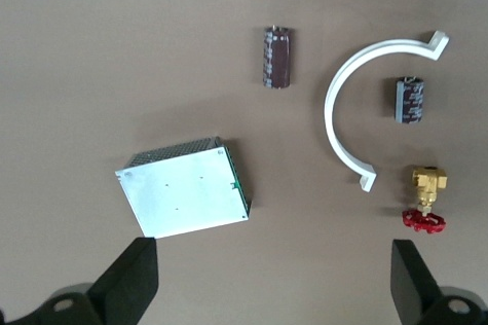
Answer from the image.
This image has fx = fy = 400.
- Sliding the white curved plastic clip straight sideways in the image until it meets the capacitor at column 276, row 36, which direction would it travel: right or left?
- Left.
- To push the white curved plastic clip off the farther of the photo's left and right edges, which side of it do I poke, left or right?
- Right.
